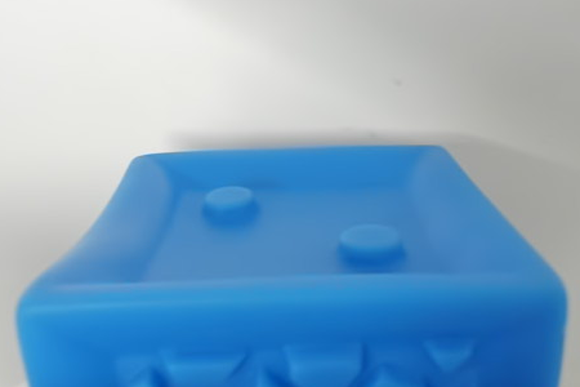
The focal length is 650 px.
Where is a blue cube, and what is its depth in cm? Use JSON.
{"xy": [264, 311], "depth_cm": 6.8}
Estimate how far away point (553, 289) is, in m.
0.070
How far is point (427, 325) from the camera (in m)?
0.069
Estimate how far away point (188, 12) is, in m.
0.119
